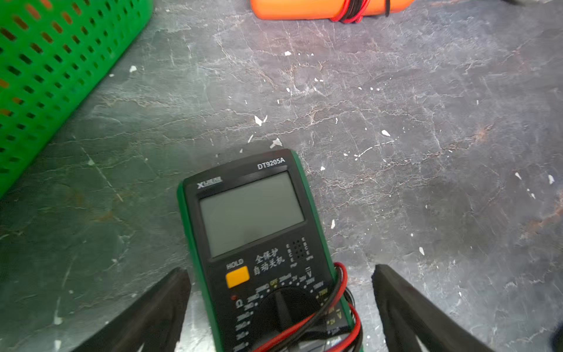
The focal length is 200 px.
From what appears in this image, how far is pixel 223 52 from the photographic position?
0.177 m

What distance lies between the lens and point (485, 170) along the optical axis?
0.660 feet

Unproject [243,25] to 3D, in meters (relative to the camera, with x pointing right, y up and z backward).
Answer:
(-0.036, 0.126, -0.187)

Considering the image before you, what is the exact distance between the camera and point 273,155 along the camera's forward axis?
13.5 centimetres

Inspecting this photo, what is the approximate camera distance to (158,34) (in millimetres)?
169

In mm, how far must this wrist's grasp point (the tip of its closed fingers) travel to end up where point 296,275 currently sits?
22

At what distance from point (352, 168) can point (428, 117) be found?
0.106 metres

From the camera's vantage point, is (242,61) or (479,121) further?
(479,121)

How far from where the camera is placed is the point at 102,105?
14.9cm

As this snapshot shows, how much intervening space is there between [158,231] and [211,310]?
65mm

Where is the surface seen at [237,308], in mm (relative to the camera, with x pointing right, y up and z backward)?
(-23, -71, -106)

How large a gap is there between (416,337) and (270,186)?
0.091m

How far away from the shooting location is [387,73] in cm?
20.6

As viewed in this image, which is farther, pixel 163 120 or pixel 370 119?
pixel 370 119

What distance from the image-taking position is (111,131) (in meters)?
0.146

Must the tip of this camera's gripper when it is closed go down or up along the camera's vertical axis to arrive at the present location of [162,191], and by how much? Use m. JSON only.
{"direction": "up", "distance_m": 0.034}

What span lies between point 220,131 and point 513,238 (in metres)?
0.289

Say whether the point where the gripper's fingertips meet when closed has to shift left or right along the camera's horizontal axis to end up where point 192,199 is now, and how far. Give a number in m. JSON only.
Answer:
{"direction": "left", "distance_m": 0.053}

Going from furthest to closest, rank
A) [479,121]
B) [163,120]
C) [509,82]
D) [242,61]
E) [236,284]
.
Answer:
[509,82], [479,121], [242,61], [163,120], [236,284]

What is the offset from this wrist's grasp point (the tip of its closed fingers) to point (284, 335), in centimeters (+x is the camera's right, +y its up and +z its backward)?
(0.2, -3.1, -0.7)

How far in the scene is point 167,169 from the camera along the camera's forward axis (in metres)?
0.147

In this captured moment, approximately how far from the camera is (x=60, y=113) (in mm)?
132

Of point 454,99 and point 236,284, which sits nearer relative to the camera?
point 236,284

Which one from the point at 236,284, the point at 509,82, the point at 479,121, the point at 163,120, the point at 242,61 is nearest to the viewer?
the point at 236,284

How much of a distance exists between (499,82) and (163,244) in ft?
1.260

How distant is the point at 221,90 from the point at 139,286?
0.146m

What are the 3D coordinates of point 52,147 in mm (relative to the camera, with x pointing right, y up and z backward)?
(-159, 13, -137)
